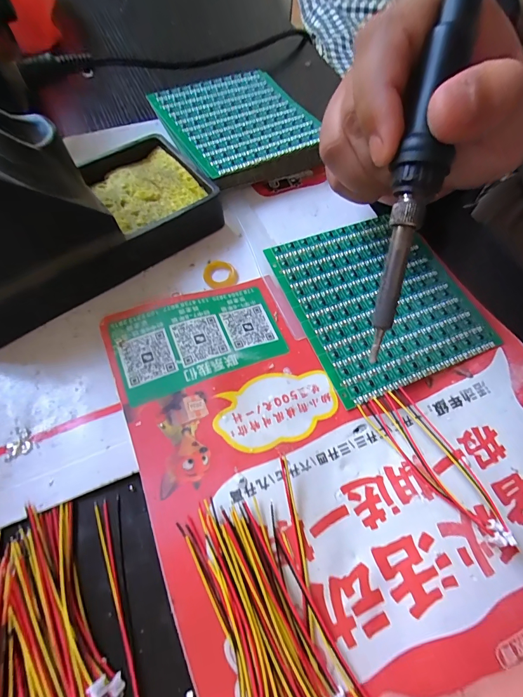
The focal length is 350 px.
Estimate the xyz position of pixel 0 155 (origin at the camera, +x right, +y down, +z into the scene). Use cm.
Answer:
(-10.0, -7.4, 13.6)

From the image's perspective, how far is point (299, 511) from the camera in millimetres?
143

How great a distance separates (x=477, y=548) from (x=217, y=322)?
0.148 metres

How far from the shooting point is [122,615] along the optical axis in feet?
0.428

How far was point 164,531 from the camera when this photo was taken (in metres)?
0.137

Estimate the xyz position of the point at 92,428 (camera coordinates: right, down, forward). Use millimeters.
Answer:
(-76, 36, 158)

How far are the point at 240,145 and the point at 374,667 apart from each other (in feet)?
0.887

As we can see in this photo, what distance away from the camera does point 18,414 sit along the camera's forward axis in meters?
0.160

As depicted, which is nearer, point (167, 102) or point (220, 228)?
point (220, 228)

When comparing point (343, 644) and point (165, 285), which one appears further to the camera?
point (165, 285)

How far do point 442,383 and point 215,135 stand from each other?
206 millimetres

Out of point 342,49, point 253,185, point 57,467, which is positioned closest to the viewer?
point 57,467

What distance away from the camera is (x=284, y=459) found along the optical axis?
153 mm

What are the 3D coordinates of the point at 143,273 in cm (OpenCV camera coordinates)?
(-6.7, -4.3, 20.2)

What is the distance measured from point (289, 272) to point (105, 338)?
102 millimetres

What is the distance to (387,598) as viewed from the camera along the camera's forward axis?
13.4 cm

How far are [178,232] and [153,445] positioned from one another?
4.63 inches

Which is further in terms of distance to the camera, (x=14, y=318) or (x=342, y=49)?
(x=342, y=49)

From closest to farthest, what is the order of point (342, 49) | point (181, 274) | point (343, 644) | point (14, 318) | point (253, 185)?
point (343, 644) → point (14, 318) → point (181, 274) → point (253, 185) → point (342, 49)

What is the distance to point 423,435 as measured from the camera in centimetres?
16.4

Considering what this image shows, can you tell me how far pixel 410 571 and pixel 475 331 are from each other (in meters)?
0.122

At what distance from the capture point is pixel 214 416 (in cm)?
15.9

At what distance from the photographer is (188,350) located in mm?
172
